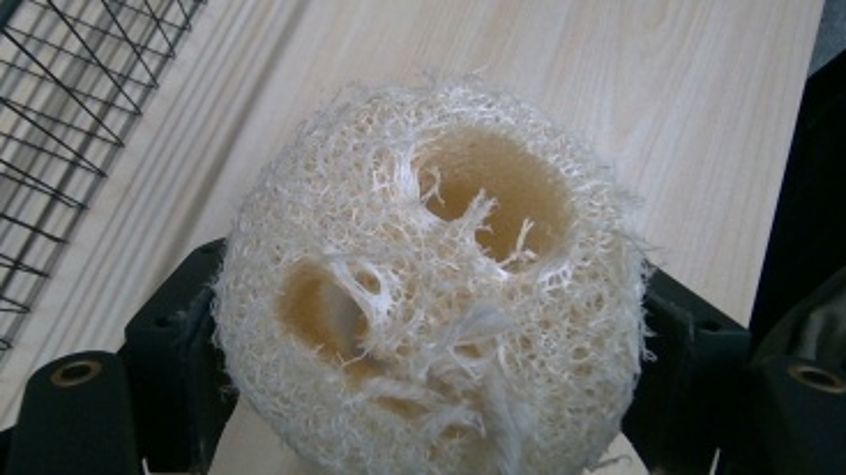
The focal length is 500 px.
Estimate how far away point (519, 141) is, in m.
0.073
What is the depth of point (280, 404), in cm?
6.5
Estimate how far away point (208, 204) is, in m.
0.186
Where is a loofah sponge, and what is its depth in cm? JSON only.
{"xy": [429, 284], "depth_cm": 6.5}
